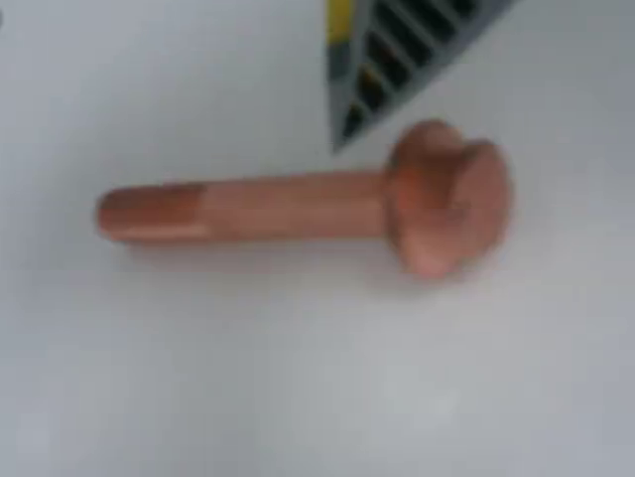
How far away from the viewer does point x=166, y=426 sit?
Along the camera's viewing axis, point x=166, y=426 is 154 mm out.

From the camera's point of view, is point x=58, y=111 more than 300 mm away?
no

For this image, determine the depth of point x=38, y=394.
From where the picture was taken, point x=38, y=394 is about 132 mm away.

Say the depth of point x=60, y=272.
Point x=60, y=272 sits 129 mm from the camera.

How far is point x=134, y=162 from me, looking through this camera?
The range from the camera to point x=134, y=162 is 132 mm.

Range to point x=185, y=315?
The z-distance from the camera to point x=185, y=315 is 149 mm.

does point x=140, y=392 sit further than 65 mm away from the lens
yes

